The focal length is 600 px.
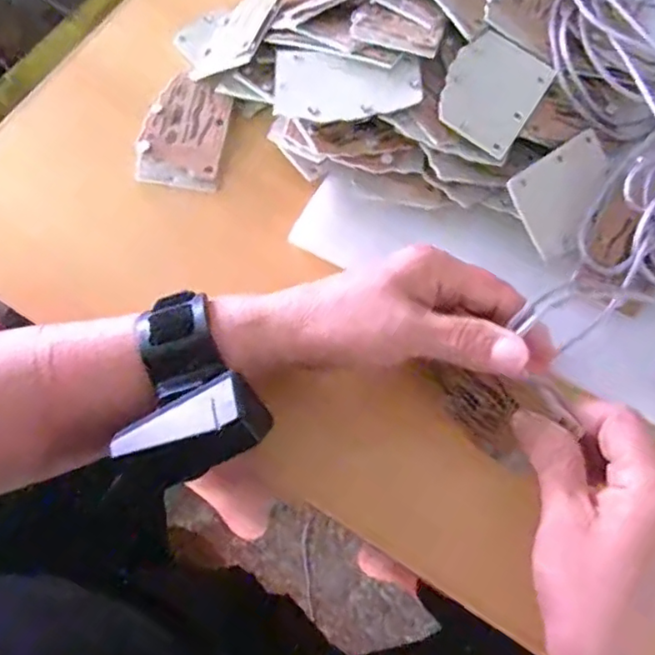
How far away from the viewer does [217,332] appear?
0.288 metres

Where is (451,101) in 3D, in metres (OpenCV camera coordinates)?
(0.073, -0.133, 0.351)

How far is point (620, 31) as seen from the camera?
1.325ft

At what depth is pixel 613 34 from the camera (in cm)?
39.8

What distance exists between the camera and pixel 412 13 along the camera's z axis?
379mm

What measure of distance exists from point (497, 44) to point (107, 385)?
0.305 metres

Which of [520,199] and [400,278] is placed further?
[520,199]

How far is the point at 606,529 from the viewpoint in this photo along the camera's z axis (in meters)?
0.249

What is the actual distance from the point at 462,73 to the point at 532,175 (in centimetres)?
7.5

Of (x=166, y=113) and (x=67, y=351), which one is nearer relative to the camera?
(x=67, y=351)

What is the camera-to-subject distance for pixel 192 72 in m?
0.399

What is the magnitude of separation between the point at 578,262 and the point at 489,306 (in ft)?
0.320

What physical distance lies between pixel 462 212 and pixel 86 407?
235mm

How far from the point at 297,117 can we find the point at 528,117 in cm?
13.9

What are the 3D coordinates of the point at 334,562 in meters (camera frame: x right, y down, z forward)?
(0.012, 0.383, 0.976)

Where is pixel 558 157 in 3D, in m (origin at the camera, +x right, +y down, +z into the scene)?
(0.140, -0.103, 0.361)

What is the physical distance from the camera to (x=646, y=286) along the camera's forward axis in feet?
1.139

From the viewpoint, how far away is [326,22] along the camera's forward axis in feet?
1.205

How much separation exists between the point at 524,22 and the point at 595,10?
0.062m

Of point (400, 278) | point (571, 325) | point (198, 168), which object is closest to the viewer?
point (400, 278)

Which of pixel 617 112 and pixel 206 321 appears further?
pixel 617 112

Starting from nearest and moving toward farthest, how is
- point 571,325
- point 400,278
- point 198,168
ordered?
point 400,278 → point 571,325 → point 198,168

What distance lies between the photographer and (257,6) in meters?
0.404
